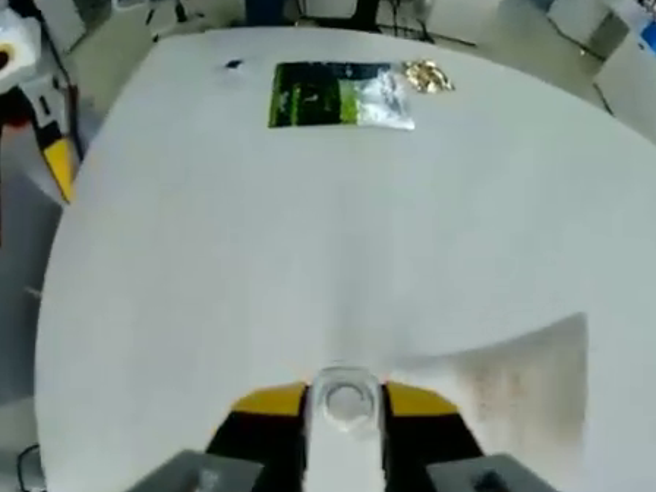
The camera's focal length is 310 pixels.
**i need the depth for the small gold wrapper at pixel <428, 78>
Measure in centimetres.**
Roughly 34.8 cm

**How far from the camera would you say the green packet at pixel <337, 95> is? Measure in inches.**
Roughly 12.7 in

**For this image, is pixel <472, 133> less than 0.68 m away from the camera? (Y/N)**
Y

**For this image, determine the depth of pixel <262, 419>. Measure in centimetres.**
Roughly 7.7 cm

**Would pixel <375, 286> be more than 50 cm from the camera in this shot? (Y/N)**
N

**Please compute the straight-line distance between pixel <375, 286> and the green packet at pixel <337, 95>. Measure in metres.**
Roughly 0.220 m

